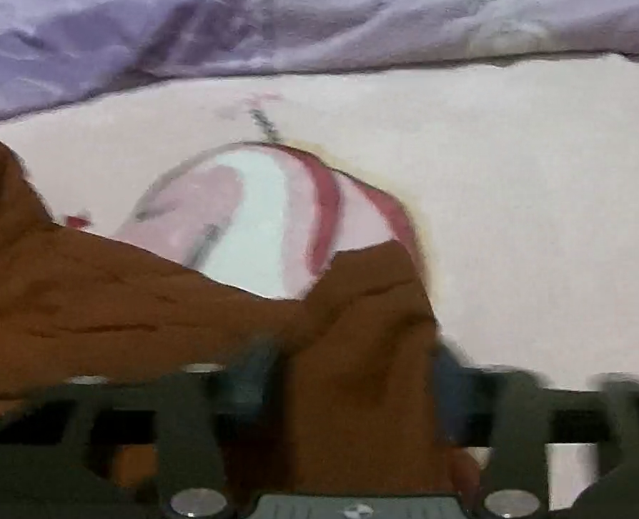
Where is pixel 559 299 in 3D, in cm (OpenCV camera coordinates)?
(10.2, 1.8, 21.1)

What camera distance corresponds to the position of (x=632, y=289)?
0.208 m

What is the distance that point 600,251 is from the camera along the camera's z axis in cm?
22.9

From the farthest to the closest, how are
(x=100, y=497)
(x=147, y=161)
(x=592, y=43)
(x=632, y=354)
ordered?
(x=592, y=43)
(x=147, y=161)
(x=632, y=354)
(x=100, y=497)

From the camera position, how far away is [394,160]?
12.03 inches

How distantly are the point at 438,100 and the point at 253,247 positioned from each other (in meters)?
0.183

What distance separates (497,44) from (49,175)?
358 millimetres

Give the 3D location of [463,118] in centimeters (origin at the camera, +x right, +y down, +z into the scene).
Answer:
(9.5, -9.3, 33.5)

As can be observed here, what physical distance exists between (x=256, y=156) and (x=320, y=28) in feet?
0.512

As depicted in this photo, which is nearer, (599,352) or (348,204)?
(599,352)

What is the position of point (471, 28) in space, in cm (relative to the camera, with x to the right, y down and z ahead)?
(12.2, -18.7, 39.1)

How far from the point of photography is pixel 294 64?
0.410 meters

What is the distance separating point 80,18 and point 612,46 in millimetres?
498

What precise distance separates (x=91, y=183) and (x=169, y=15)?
0.187 metres

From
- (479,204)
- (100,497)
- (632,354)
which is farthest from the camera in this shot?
(479,204)

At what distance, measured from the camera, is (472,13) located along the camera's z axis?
1.293 ft

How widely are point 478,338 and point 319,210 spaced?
11.4cm

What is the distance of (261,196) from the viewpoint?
0.961 ft

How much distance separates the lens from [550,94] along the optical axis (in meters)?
0.350

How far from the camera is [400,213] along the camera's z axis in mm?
269

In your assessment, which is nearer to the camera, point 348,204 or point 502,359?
point 502,359

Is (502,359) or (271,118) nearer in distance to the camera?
(502,359)

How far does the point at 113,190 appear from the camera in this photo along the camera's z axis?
1.033 ft
